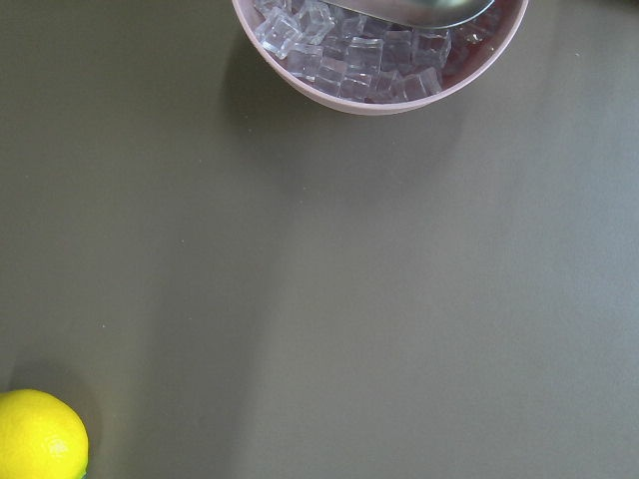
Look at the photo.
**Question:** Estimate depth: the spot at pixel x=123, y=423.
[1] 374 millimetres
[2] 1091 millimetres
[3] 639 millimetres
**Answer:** [1] 374 millimetres

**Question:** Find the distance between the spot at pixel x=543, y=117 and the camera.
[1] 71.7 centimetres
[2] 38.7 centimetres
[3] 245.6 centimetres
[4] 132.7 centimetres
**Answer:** [2] 38.7 centimetres

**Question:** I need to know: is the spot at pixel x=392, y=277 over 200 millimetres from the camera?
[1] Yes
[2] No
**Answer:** [1] Yes

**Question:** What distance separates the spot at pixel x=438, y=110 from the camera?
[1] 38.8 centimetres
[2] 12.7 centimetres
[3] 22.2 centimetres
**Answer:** [1] 38.8 centimetres

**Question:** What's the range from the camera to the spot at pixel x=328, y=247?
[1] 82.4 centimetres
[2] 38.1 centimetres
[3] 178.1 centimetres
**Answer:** [2] 38.1 centimetres

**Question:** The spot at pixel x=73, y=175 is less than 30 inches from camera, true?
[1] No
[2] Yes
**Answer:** [2] Yes

